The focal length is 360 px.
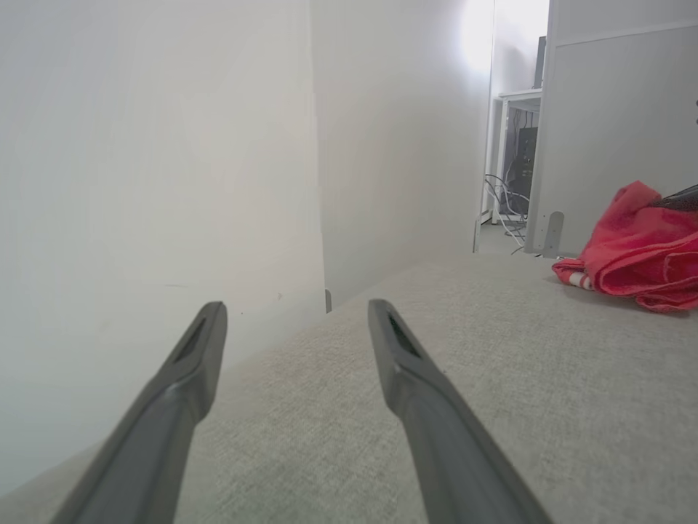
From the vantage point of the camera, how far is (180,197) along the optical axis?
1.105 ft

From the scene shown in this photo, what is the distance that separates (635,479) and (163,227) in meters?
0.359

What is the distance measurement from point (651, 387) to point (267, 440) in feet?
0.624

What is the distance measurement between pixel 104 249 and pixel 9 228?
70 millimetres

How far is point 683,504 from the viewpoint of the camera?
132 millimetres

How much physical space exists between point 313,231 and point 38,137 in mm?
336

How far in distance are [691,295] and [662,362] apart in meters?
0.106

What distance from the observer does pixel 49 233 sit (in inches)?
9.84

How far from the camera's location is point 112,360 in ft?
1.002

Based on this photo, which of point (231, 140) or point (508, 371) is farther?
point (231, 140)

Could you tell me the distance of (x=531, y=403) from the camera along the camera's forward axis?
183 mm

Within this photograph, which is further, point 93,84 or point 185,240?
point 185,240

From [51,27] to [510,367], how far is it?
377 mm

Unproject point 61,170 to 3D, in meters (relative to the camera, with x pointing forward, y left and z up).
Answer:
(0.249, 0.225, 0.072)

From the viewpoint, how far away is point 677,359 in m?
0.213

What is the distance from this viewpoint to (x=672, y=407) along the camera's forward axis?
0.177 metres

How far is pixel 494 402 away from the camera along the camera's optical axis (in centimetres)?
18.5

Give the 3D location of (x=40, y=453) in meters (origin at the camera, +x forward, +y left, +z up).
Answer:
(0.267, 0.259, -0.163)

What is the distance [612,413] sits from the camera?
0.576 feet

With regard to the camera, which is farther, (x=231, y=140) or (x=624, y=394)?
(x=231, y=140)

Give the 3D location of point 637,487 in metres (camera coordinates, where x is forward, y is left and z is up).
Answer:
(0.139, -0.105, -0.082)
